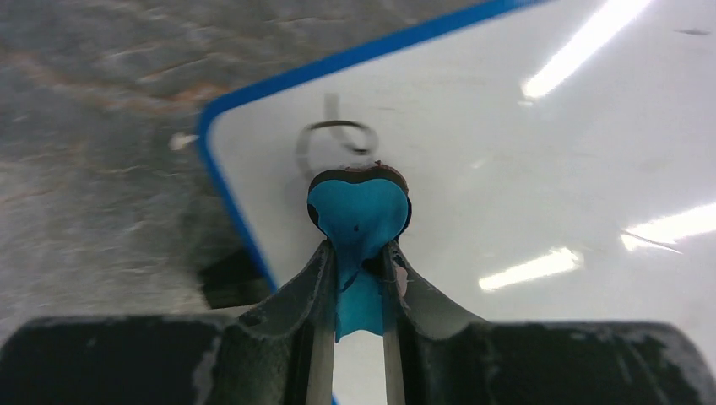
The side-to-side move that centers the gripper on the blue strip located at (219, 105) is 5.5 cm left.
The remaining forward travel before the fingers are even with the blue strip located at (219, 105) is 4.3 cm.
